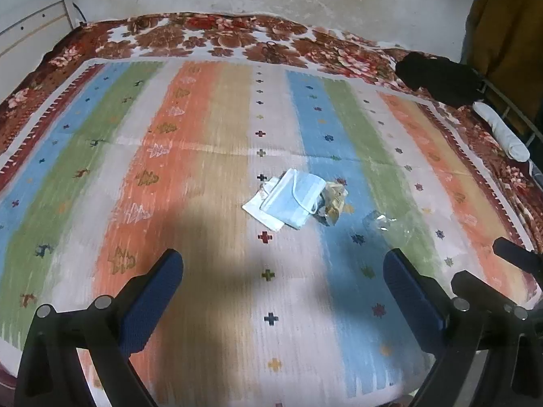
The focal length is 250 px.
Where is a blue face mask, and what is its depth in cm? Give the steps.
Location: (291, 202)
Edges: (276, 186), (317, 208)
Apparent size = sqrt((317 - 276)^2 + (208 - 186)^2) = 47 px
Physical size ≈ 7.1 cm
Depth = focal length * physical size / apparent size = 250 * 7.1 / 47 = 37.8 cm
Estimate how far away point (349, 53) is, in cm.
91.6
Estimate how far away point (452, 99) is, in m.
0.917
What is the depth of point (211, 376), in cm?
19.8
